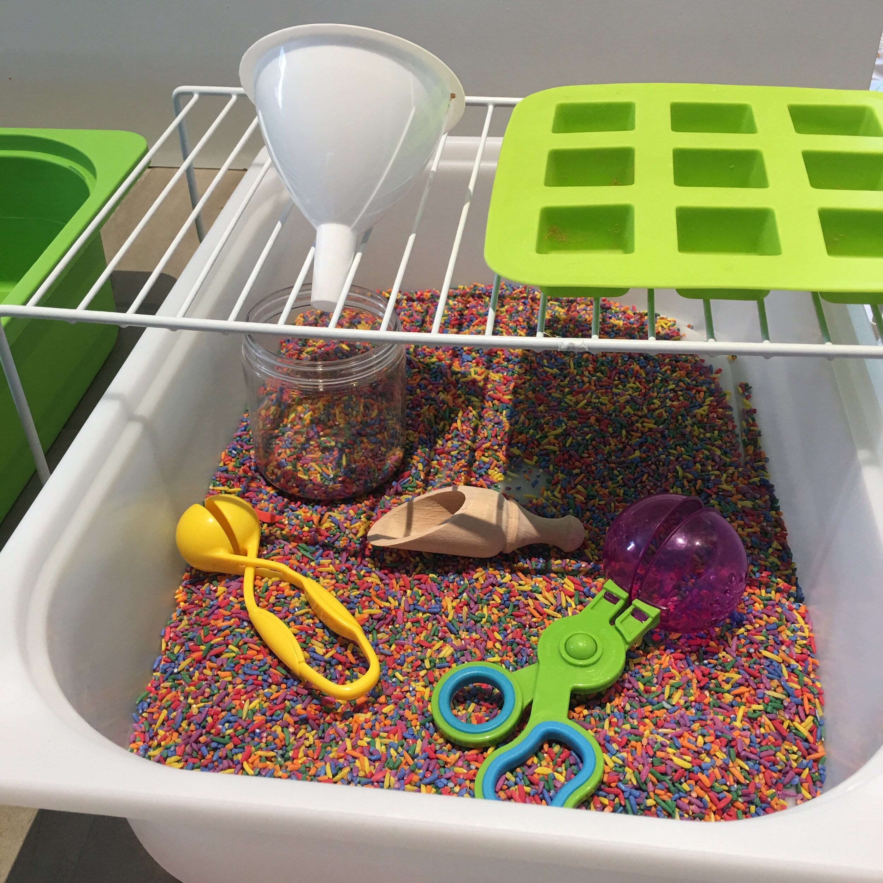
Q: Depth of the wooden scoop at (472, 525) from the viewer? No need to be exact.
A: Maybe 66 centimetres.
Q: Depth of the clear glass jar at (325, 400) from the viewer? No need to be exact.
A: Maybe 70 centimetres.
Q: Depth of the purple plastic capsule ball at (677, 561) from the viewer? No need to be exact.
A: Maybe 62 centimetres.
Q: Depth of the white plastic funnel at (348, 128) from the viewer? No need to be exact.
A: Maybe 57 centimetres.
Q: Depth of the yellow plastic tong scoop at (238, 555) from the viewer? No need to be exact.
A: Maybe 67 centimetres.
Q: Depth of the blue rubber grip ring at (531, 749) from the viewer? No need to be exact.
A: Maybe 58 centimetres.
